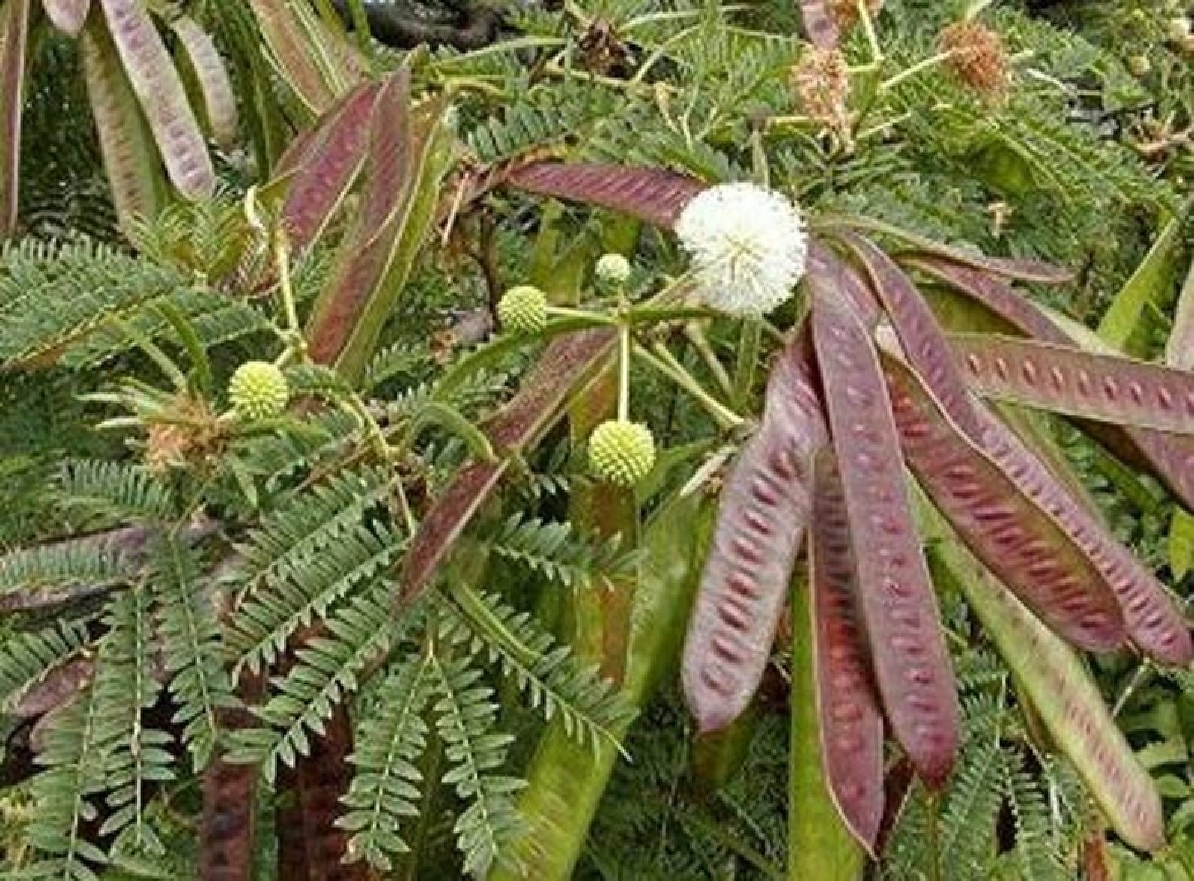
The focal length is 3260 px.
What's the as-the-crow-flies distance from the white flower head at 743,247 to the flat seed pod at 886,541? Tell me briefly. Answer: I'd say 3.2 in.
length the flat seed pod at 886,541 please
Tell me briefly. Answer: Roughly 4.3 in.
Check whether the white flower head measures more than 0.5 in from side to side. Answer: Yes.
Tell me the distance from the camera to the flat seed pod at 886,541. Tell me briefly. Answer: It's 26.8 in away.
